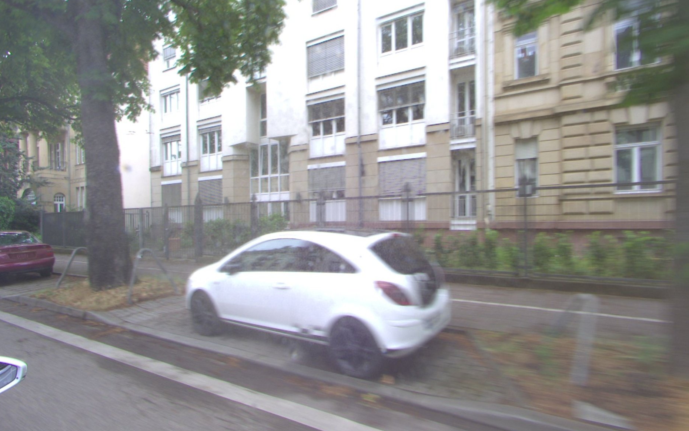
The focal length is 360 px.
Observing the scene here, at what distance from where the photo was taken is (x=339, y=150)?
1687 cm

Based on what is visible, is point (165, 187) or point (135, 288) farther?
point (165, 187)

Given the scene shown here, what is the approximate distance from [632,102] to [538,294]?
3986mm

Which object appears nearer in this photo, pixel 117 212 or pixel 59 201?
pixel 117 212

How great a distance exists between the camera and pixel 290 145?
18.5m

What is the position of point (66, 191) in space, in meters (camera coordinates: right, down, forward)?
(-23.14, -1.93, 30.59)

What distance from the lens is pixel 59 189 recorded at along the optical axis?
3004 centimetres

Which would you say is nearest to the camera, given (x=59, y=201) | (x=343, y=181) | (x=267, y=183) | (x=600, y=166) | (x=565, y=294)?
(x=565, y=294)

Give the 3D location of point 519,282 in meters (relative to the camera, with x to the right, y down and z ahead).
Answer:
(3.49, 1.28, 7.20)

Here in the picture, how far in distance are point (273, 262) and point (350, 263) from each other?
1534mm

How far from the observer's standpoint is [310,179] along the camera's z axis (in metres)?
17.5

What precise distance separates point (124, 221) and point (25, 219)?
28.9 meters

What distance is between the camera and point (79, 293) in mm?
7164

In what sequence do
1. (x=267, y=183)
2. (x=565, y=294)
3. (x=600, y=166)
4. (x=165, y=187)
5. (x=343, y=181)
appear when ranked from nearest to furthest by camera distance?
(x=565, y=294)
(x=600, y=166)
(x=343, y=181)
(x=267, y=183)
(x=165, y=187)

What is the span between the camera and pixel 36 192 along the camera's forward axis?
99.7 ft

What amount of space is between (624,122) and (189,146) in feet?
69.7

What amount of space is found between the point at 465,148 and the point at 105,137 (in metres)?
11.3

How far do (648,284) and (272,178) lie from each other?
17542 millimetres

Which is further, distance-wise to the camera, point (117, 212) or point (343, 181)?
point (343, 181)

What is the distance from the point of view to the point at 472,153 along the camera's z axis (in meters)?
14.2

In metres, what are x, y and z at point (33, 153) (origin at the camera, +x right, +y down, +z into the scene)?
(-25.82, -4.95, 30.56)

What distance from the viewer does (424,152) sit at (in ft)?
47.5

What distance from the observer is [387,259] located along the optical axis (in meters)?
3.68
